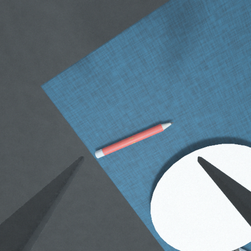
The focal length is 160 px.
the marker seen at 132,140 sideways distance from gripper (meters; use signs: + is right)	-0.01
gripper lateral delta to the plate seen at 204,206 (meters; count right as positive)	+0.14
the plate seen at 204,206 distance along gripper axis (meters)	0.14
forward reach from the jaw tips to the marker seen at 132,140 (meters)	0.12
